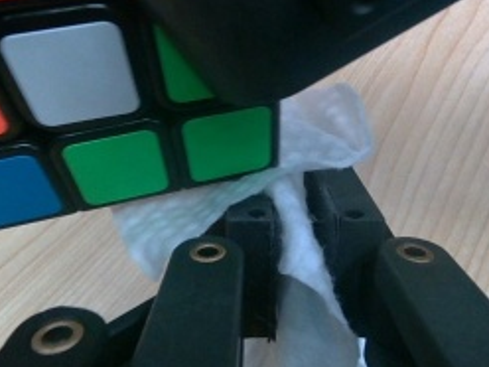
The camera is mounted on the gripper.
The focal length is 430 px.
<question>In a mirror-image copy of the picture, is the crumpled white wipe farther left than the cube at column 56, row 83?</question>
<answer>yes</answer>
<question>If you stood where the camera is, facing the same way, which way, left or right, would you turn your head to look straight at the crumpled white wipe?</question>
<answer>right</answer>
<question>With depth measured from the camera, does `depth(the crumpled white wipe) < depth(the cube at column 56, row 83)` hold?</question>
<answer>no</answer>
